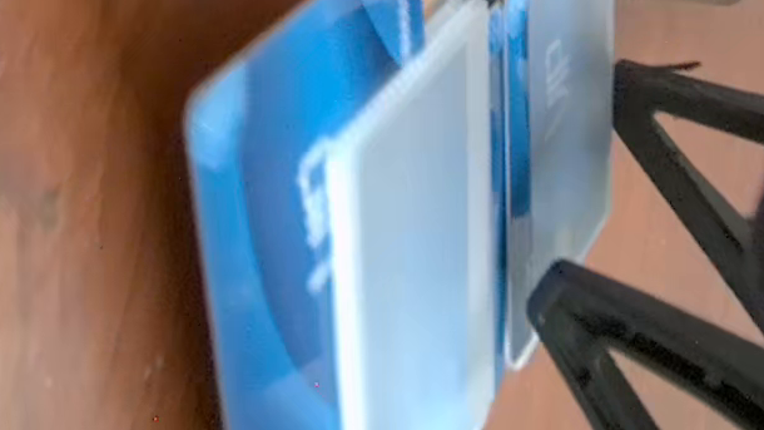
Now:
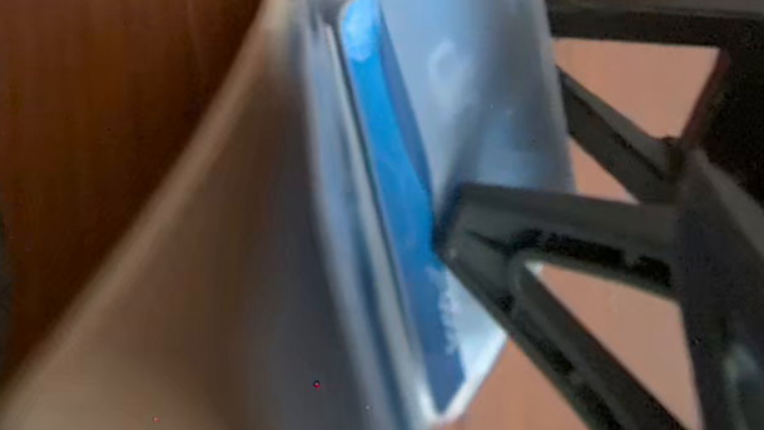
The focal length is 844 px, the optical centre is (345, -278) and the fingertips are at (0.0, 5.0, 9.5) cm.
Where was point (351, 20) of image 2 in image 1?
[511, 2]
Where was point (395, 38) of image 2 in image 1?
[531, 26]
